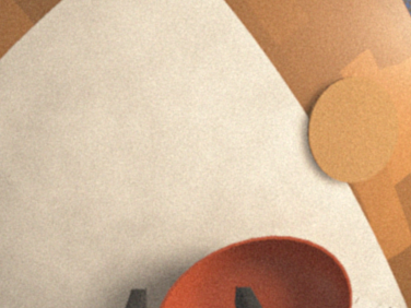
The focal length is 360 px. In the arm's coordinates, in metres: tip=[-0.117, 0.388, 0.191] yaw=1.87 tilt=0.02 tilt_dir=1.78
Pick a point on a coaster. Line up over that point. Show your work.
Coaster: at (352, 129)
Spot straight below the gripper: (176, 194)
Error right in the image ≈ 0.159 m
Error up in the image ≈ 0.060 m
Image right, in the arm's axes = (cos(yaw), sin(yaw)) = (cos(1.87), sin(1.87)) = (-0.295, 0.956)
Image up, in the arm's axes = (-sin(yaw), cos(yaw)) = (-0.956, -0.295)
Move = error right × image right + error up × image up = 0.159 × (-0.295, 0.956) + 0.060 × (-0.956, -0.295) = (-0.104, 0.134) m
New position = tip + move = (-0.117, 0.388) + (-0.104, 0.134) = (-0.221, 0.522) m
Distance to move = √((-0.104)² + 0.134²) = 0.170 m
Already lined up (within 0.02 m)? 0.170 ≥ 0.02, so no
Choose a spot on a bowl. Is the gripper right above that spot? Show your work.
Bowl: at (285, 293)
Spot straight below the gripper: (176, 194)
Error right in the image ≈ 0.111 m
Error up in the image ≈ -0.106 m
Image right, in the arm's axes = (cos(yaw), sin(yaw)) = (cos(1.87), sin(1.87)) = (-0.295, 0.956)
Image up, in the arm's axes = (-sin(yaw), cos(yaw)) = (-0.956, -0.295)
Move = error right × image right + error up × image up = 0.111 × (-0.295, 0.956) + (-0.106) × (-0.956, -0.295) = (0.069, 0.137) m
New position = tip + move = (-0.117, 0.388) + (0.069, 0.137) = (-0.048, 0.525) m
Distance to move = √(0.069² + 0.137²) = 0.153 m
Lined up (within 0.02 m)? 0.153 ≥ 0.02, so no
